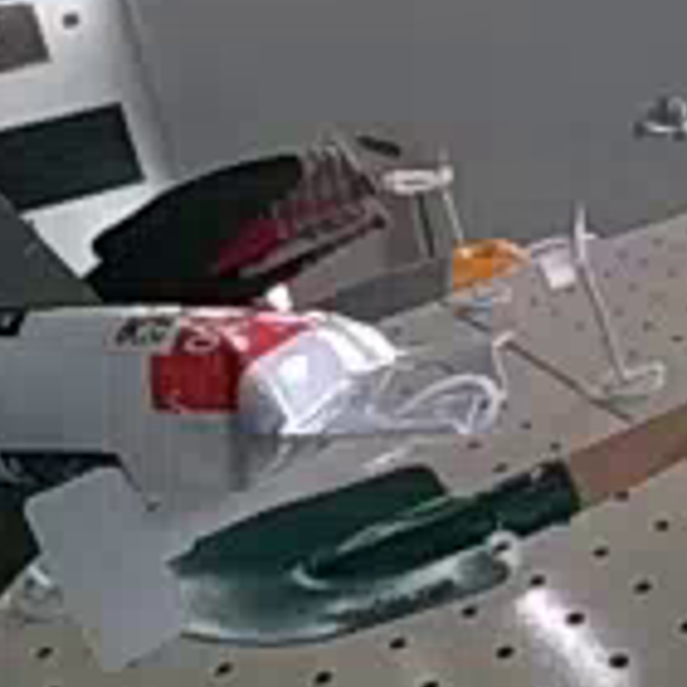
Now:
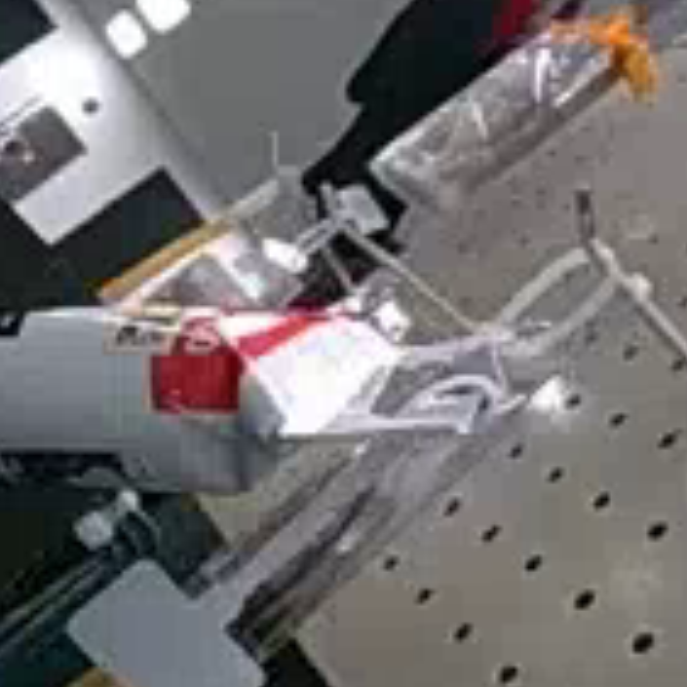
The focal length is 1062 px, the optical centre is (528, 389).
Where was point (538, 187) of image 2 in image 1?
hidden
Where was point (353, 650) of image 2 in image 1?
out of view
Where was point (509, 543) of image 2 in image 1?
out of view
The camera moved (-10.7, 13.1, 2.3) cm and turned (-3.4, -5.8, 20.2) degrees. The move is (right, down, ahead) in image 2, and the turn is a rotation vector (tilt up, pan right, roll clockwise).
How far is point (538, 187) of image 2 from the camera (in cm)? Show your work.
Match in image 1: hidden, so can't triangulate
Depth: about 59.7 cm
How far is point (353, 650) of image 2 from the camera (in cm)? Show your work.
Match in image 1: out of view, so can't triangulate
Depth: about 33.5 cm
